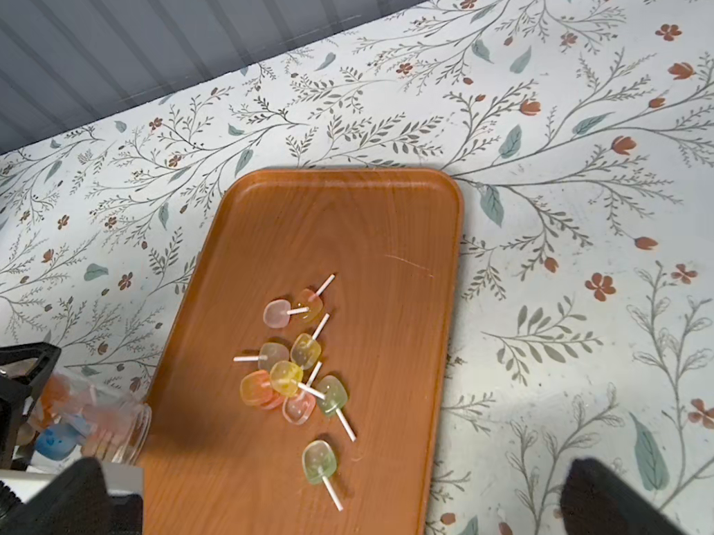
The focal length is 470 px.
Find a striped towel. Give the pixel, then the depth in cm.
I don't see the striped towel anywhere in the frame.
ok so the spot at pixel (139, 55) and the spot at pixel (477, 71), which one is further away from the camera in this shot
The spot at pixel (139, 55).
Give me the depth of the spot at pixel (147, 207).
47.6 cm.
